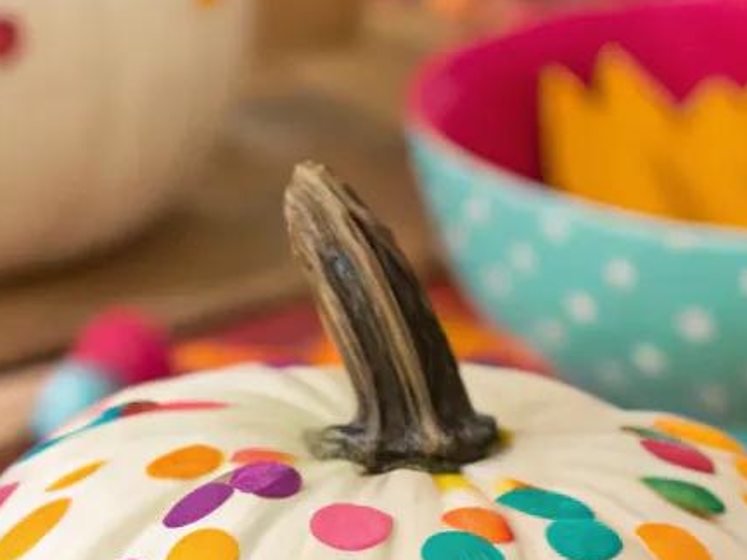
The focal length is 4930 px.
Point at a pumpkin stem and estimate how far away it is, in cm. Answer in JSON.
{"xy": [381, 336], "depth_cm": 110.6}
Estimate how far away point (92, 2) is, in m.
1.529
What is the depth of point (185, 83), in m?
1.571
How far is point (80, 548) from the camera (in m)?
1.089
